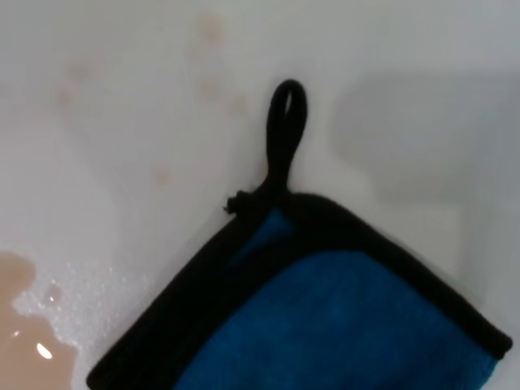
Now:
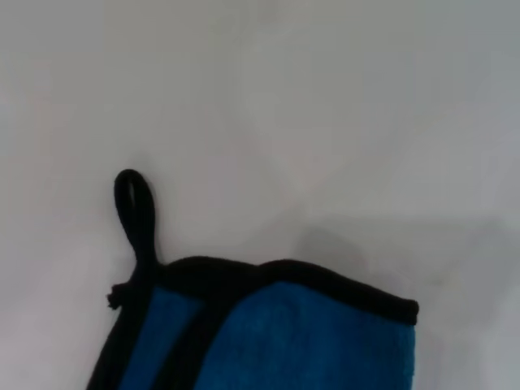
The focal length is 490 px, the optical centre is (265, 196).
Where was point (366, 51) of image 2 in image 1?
out of view
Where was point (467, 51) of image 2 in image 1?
out of view
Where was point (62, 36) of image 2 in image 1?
out of view
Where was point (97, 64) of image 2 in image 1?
out of view
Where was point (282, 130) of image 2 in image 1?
out of view
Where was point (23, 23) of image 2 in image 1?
out of view
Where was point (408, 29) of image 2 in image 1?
out of view
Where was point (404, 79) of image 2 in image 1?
out of view
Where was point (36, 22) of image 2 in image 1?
out of view
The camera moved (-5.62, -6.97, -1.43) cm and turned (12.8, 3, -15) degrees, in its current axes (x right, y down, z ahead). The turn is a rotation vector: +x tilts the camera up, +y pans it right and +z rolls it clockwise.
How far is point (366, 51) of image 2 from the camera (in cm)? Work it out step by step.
Same point in image 1: out of view, so can't triangulate
Depth by eye ~ 24.4 cm
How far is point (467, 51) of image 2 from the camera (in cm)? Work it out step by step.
Same point in image 1: out of view, so can't triangulate
Depth by eye ~ 26.0 cm
